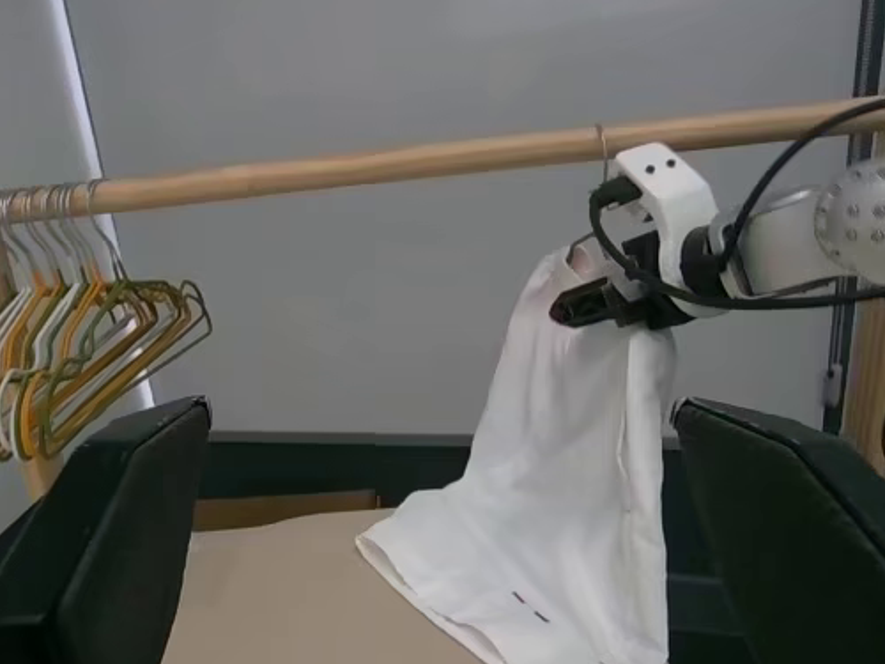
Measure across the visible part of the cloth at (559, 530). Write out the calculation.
Physical size ≈ 24.0 cm
Endpoints: (477, 655), (673, 360)
Apparent size = √((673 - 477)² + (655 - 360)²) = 354 px
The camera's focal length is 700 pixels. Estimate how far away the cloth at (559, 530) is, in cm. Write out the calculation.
Distance = focal length × physical size / apparent size = 700 × 24.0 / 354 = 47.5 cm
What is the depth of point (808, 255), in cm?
35.6
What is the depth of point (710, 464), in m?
0.10
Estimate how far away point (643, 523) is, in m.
0.45
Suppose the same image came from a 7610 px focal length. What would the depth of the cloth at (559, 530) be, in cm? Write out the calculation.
Distance = focal length × physical size / apparent size = 7610 × 24.0 / 354 = 515.9 cm
